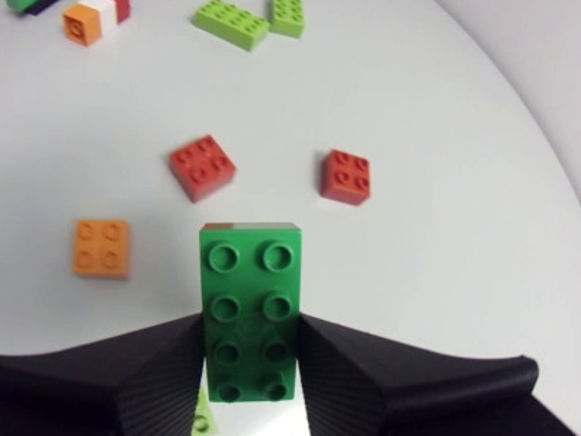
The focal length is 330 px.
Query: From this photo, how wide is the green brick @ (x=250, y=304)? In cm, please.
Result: Around 3.0 cm, I'd say.
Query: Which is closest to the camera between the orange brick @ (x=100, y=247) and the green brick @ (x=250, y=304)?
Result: I'd say the green brick.
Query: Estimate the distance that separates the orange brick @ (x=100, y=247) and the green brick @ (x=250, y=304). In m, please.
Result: 0.110 m or so.
